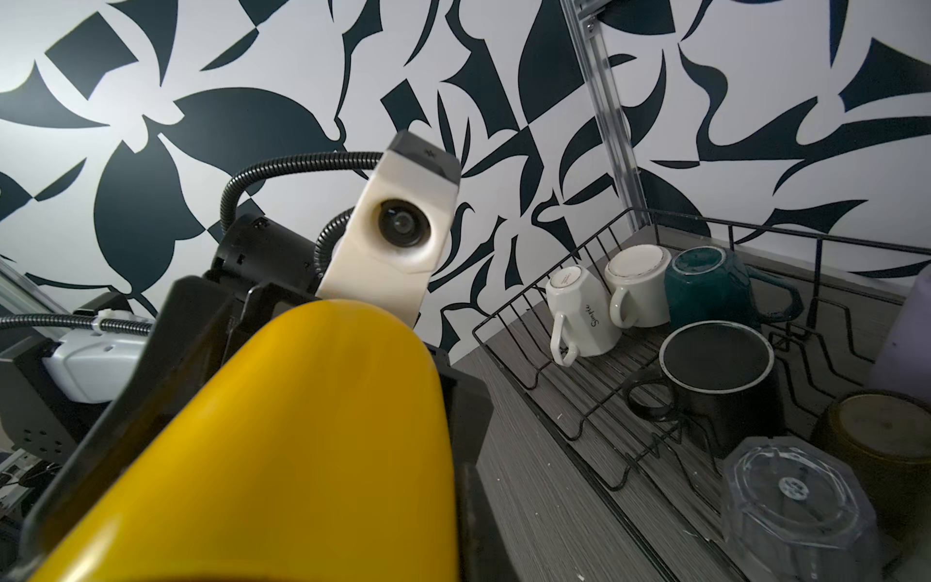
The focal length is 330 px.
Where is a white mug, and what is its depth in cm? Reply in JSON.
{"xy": [577, 298], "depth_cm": 43.1}
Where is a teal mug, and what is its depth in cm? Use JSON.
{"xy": [709, 292], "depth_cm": 33.1}
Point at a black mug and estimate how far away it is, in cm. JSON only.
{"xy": [715, 370], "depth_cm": 27.3}
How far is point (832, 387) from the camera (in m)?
0.322
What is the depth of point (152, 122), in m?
0.488
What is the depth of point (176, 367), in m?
0.108
